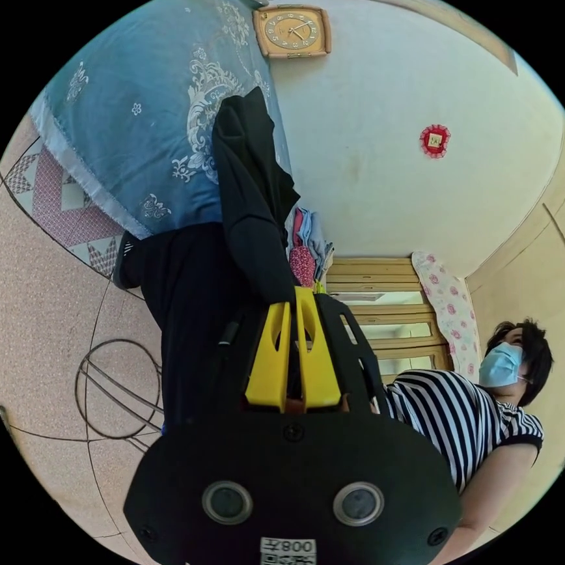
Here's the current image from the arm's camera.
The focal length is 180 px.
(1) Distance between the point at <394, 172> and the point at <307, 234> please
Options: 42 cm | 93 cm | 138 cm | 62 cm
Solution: 93 cm
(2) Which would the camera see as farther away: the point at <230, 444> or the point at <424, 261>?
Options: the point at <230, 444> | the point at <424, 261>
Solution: the point at <424, 261>
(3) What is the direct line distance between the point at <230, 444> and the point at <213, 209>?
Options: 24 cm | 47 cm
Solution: 47 cm
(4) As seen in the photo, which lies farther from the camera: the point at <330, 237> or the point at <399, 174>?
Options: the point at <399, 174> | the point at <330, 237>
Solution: the point at <330, 237>
